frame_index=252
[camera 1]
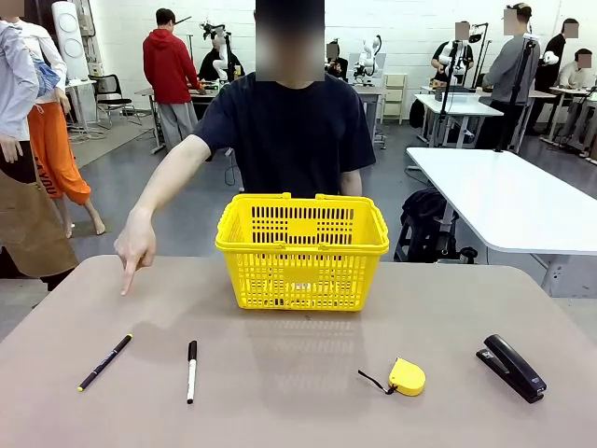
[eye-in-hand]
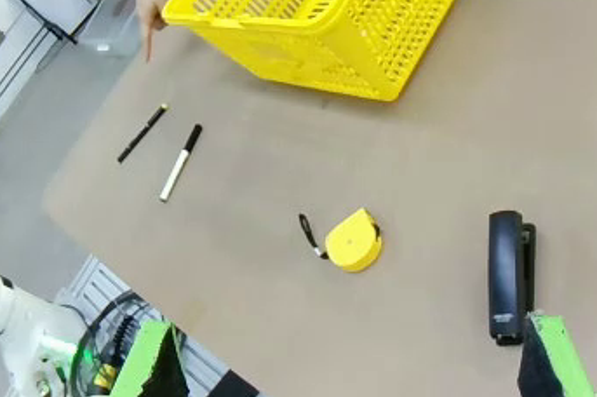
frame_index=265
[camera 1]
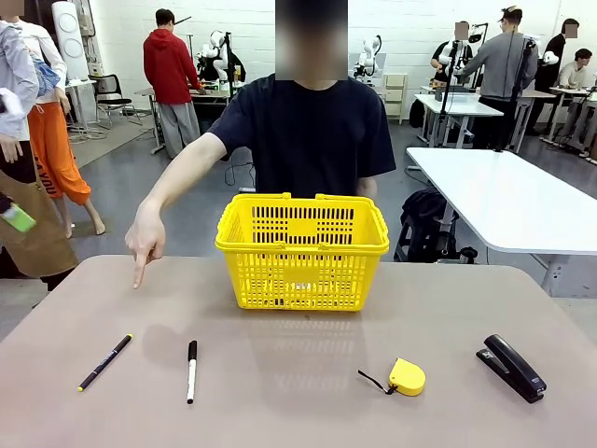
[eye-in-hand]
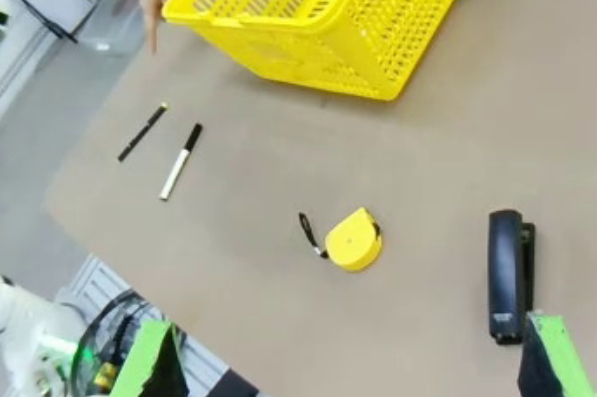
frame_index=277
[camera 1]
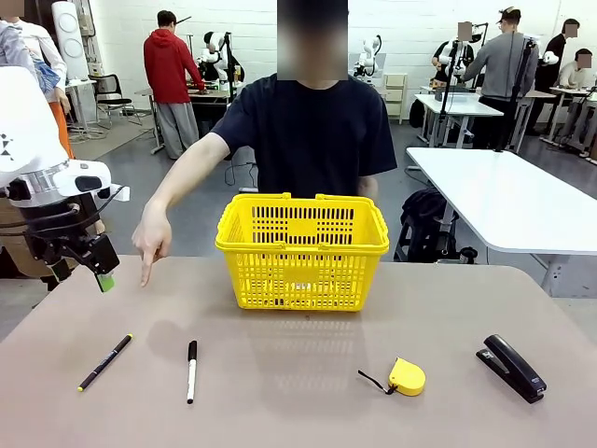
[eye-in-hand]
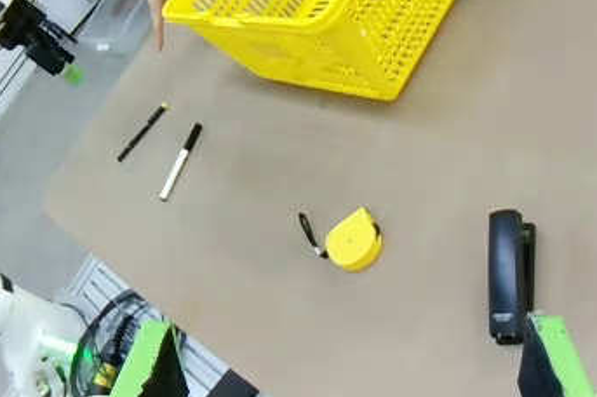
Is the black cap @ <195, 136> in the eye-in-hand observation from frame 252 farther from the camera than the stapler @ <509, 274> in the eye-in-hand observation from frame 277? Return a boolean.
true
